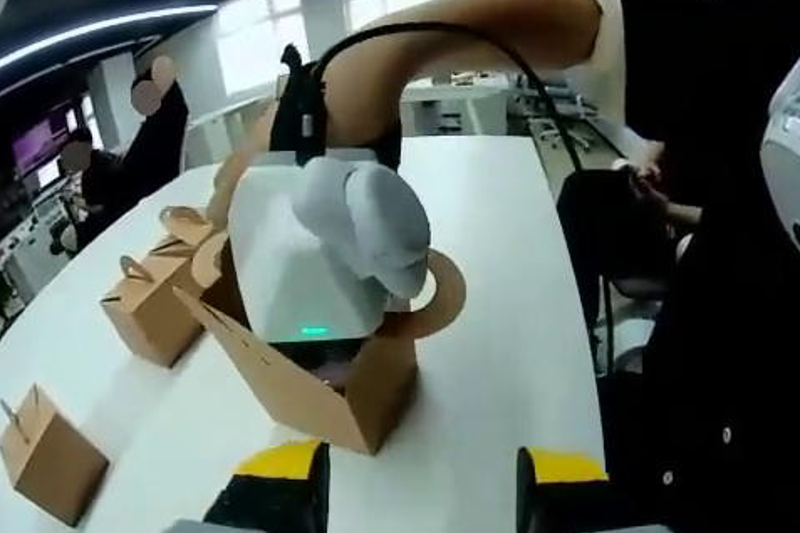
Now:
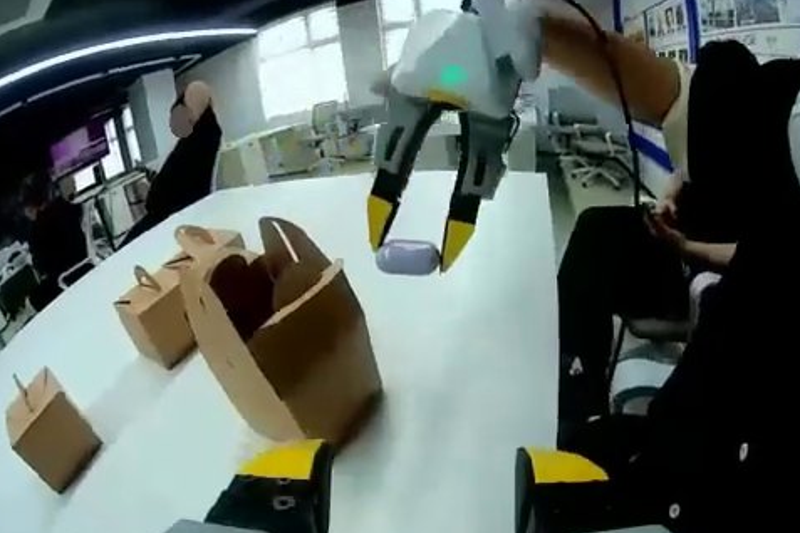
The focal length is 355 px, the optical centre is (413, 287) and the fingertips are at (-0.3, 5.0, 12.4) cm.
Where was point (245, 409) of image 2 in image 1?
[277, 406]
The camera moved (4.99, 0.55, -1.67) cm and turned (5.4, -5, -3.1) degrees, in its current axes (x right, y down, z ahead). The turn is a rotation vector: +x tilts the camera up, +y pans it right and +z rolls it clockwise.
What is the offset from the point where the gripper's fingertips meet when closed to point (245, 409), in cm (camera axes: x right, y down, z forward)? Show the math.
In image 1: (277, 406)
Lens distortion: too large to triangulate
Depth by eye ~ 24.5 cm
Right of the camera ~ -13.2 cm
Down from the camera ~ 9.6 cm
Offset = (right, down, depth) - fingertips = (-13.2, 9.6, 24.5) - (-0.3, 5.0, 12.4) = (-12.9, 4.6, 12.1) cm
If I closed now, would that point be between the fingertips? no
